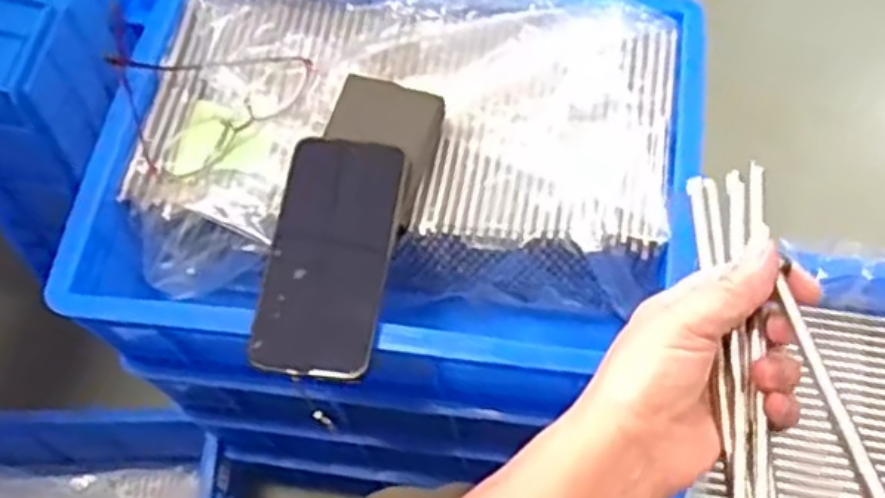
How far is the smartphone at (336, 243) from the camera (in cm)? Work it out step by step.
Edge pixels: (353, 140), (304, 376)
Real size across the line of sight ≈ 15.3 cm
Size in the image = √((353 − 304)² + (376 − 140)²) = 241 px
Focal length ≈ 870 px
Depth = focal length × real size / size in the image = 870 × 15.3 / 241 = 55.2 cm
